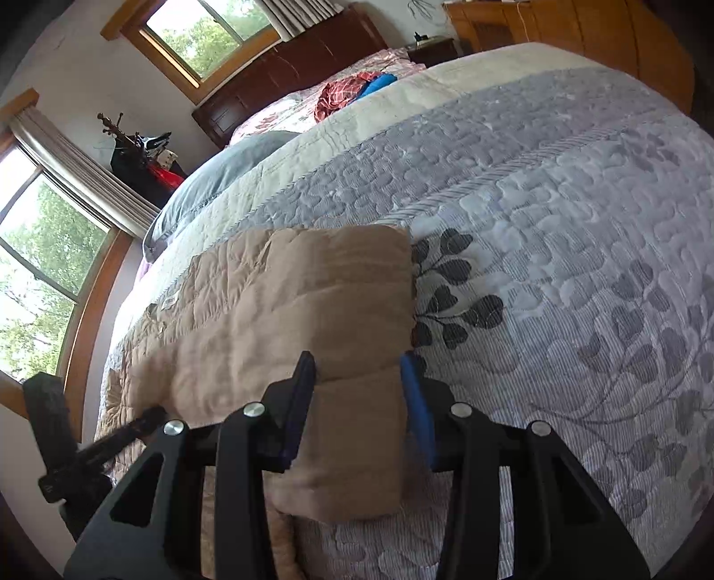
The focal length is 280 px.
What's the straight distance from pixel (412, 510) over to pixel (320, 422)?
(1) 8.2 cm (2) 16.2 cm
1
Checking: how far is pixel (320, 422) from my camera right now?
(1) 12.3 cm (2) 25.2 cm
1
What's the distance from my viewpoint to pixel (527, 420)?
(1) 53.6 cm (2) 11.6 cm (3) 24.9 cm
2
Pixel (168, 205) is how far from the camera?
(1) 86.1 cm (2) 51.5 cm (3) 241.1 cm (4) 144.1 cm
1
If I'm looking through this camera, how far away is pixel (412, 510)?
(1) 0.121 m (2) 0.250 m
1
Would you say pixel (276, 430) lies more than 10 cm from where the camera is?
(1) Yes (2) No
2
